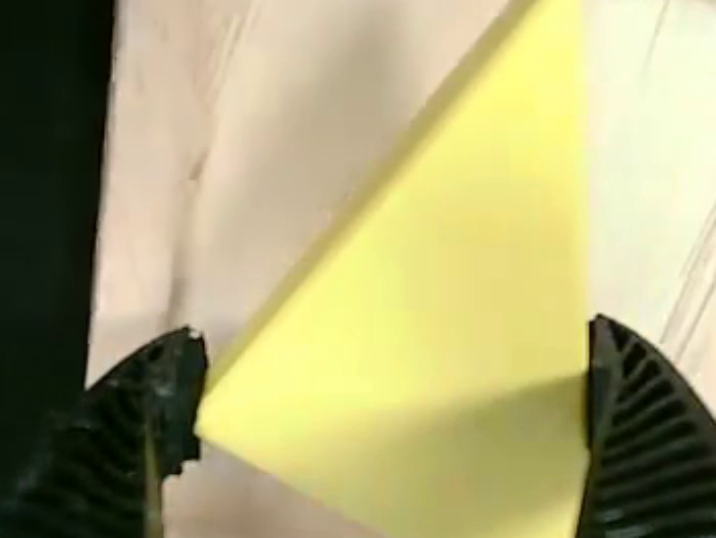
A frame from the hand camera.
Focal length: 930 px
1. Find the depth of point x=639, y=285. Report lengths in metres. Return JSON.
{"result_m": 0.151}
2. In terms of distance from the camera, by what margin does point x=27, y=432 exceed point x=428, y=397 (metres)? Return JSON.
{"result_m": 0.040}
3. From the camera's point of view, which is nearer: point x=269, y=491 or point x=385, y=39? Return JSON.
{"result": "point x=385, y=39"}
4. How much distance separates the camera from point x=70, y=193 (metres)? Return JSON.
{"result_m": 0.134}
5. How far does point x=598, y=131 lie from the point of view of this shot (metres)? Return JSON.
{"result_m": 0.136}
